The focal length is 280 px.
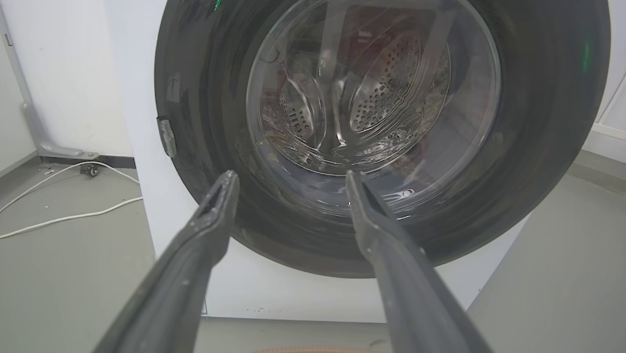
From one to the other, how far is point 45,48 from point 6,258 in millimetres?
639

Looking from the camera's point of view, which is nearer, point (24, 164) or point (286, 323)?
point (286, 323)

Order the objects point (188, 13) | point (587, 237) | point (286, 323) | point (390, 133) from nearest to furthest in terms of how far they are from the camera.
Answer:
point (188, 13) → point (390, 133) → point (286, 323) → point (587, 237)

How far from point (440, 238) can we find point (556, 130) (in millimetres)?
193

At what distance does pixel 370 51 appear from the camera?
34.6 centimetres

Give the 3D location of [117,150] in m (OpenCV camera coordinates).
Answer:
(-0.740, -0.099, 0.988)

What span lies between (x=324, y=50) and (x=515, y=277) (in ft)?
2.69

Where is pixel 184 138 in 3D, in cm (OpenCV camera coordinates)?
(-15.3, -4.6, 31.8)

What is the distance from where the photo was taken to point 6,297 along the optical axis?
572 millimetres

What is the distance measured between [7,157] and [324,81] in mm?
1179

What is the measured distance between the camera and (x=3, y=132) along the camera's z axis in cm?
81.6

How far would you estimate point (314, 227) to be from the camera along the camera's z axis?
411 mm

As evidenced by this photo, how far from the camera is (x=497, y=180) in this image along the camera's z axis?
0.36 metres

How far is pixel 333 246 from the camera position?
41.9 centimetres

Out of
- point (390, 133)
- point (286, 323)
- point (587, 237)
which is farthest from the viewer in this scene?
point (587, 237)

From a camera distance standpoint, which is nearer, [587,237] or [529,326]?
[529,326]

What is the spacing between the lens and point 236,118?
33.1 centimetres

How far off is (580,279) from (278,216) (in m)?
0.92

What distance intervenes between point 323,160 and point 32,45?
104.1 cm

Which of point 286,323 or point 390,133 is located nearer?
point 390,133

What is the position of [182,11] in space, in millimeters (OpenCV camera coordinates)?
(-126, -160, 249)

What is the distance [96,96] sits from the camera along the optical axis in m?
0.87

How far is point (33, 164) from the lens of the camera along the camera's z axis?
1.01 m
